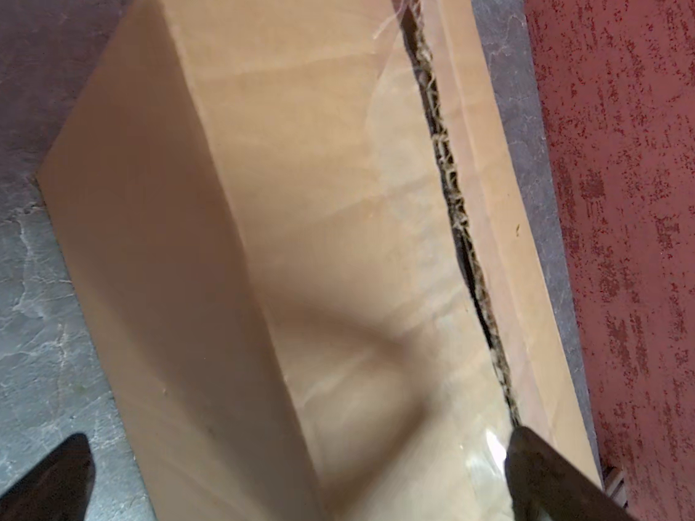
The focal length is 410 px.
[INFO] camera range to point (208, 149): 8.0 centimeters.
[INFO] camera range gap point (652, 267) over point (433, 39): 51.1 centimeters.
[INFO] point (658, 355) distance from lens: 64.0 centimeters.
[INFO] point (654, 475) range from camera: 66.4 centimeters.
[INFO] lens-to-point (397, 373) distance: 10.8 centimeters.
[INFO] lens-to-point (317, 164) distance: 9.5 centimeters.
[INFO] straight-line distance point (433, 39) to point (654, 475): 75.1 centimeters.
